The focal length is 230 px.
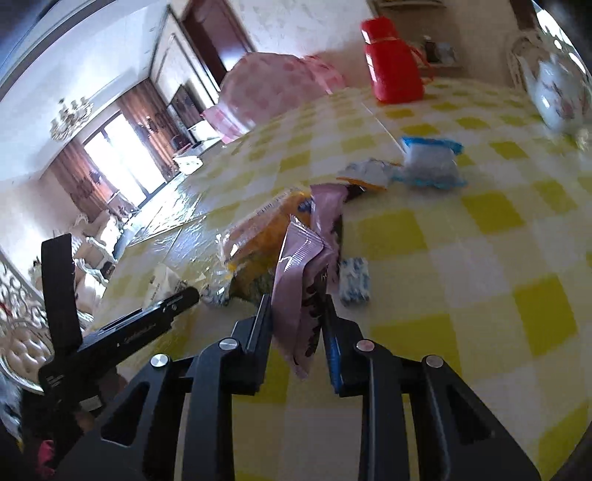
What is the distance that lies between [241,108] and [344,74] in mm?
625

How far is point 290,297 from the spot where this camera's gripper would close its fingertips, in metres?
0.03

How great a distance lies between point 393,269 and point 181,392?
0.16m

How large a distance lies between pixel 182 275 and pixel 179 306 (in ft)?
0.36

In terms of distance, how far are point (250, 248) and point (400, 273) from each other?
0.13 m

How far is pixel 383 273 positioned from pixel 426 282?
3.6 centimetres

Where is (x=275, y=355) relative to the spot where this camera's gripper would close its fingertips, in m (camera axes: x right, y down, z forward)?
(-0.018, 0.046, 0.028)

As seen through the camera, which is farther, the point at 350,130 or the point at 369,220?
the point at 350,130

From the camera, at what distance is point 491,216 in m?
0.16

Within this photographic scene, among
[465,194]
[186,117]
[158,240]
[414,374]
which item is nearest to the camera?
[414,374]

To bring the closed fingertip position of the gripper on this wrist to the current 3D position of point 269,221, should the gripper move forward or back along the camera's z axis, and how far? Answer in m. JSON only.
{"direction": "forward", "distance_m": 0.080}

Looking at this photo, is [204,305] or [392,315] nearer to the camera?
[392,315]

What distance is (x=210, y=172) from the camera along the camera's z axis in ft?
1.85

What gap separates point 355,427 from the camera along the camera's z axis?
0.334 ft

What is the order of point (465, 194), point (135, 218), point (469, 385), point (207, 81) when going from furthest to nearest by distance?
point (135, 218), point (207, 81), point (465, 194), point (469, 385)

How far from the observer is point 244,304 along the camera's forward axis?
0.20m

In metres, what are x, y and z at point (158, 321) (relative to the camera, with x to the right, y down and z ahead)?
(-0.099, 0.054, 0.135)

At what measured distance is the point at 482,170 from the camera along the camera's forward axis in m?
0.20

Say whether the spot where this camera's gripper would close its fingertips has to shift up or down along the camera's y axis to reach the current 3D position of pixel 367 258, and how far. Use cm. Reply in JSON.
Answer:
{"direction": "up", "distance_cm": 2.6}

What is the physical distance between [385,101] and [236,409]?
0.64 m

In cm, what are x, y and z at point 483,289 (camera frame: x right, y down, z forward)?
(13.5, 3.2, 12.3)

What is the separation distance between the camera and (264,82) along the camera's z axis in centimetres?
95.4

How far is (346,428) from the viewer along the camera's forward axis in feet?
0.34

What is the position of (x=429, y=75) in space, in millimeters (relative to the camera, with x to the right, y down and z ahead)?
(672, -867, 763)

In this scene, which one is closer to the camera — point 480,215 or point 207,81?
point 480,215

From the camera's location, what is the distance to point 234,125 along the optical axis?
1.03 m

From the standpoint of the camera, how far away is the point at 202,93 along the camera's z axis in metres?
2.26
